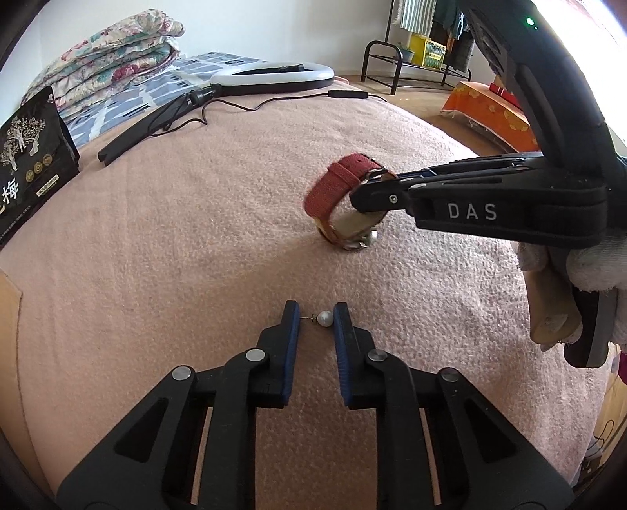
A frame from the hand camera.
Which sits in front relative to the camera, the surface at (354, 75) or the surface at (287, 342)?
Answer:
The nearer to the camera, of the surface at (354, 75) and the surface at (287, 342), is the surface at (287, 342).
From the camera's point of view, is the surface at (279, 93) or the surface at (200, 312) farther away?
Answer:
Of the pair the surface at (200, 312) and the surface at (279, 93), the one farther out is the surface at (279, 93).
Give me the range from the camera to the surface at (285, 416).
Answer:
The surface at (285, 416) lies at roughly 9.2 centimeters from the camera.
